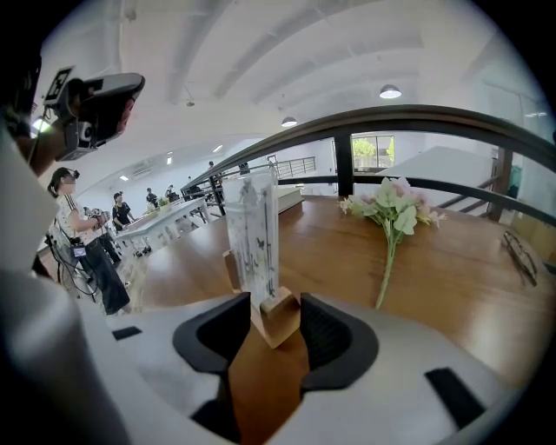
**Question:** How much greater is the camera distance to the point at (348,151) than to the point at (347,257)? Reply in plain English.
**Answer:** The point at (348,151) is 21.4 cm farther back.

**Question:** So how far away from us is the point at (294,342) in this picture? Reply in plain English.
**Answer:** Its depth is about 9.7 cm.

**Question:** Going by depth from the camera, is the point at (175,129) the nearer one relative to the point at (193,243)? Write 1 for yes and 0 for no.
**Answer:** 0

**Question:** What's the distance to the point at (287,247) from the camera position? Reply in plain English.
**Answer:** About 24.1 cm.

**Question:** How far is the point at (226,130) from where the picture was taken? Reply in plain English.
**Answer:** It's 371.7 cm away.

